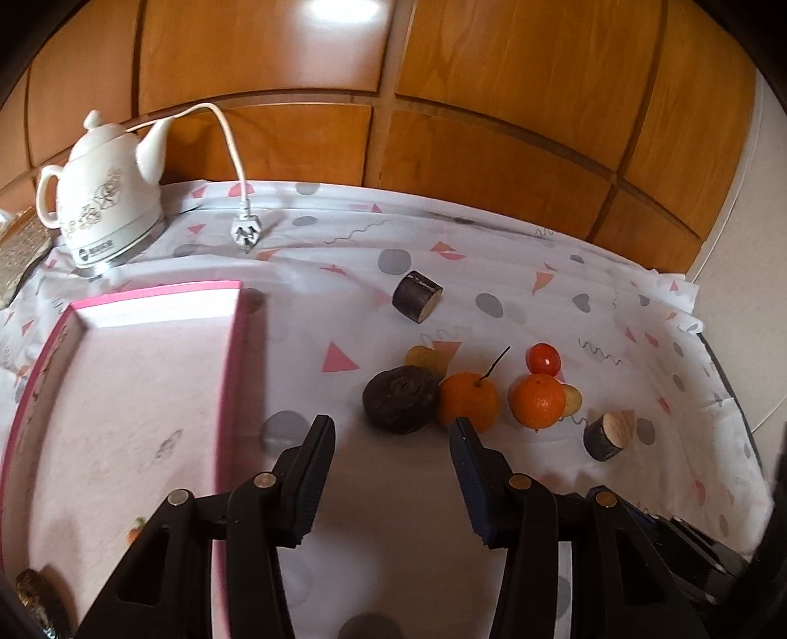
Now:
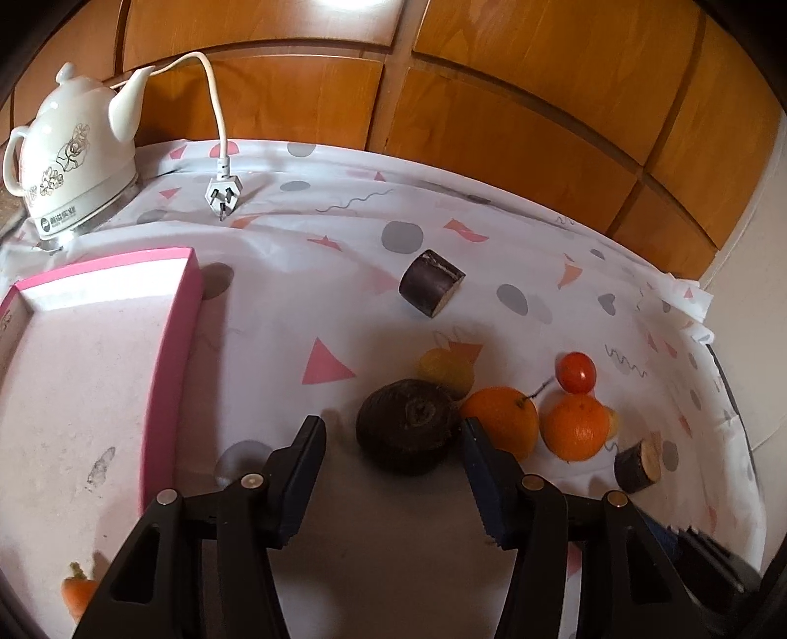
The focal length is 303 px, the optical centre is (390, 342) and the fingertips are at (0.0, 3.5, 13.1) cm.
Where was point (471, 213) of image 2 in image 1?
[456, 234]
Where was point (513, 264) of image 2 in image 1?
[490, 275]
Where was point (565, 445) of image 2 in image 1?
[526, 414]
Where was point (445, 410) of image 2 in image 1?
[420, 383]
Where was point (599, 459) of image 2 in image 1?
[564, 429]
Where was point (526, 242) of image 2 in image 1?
[506, 255]
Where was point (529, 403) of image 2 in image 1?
[484, 381]
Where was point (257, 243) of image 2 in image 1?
[279, 272]
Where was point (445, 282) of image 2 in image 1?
[426, 295]
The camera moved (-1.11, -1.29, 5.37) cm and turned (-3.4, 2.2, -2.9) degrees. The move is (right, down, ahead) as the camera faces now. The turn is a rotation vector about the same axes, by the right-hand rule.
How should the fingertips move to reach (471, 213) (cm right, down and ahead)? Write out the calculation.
Same point in image 1: (456, 234)
Lens distortion: too large to triangulate
Depth by eye ≈ 29.7 cm
Right of the camera ≈ 8.8 cm
Down from the camera ≈ -13.9 cm
From the fingertips = (right, down, depth) − fingertips = (8.8, -13.9, 29.7) − (0.0, 3.5, 13.1) = (8.8, -17.4, 16.6) cm
Would closing now pinch that exact spot? no
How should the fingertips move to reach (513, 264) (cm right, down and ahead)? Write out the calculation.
Same point in image 1: (490, 275)
Lens distortion: too large to triangulate
Depth by eye ≈ 23.2 cm
Right of the camera ≈ 10.3 cm
Down from the camera ≈ -6.5 cm
From the fingertips = (right, down, depth) − fingertips = (10.3, -6.5, 23.2) − (0.0, 3.5, 13.1) = (10.3, -10.0, 10.1) cm
Would closing now pinch that exact spot? no
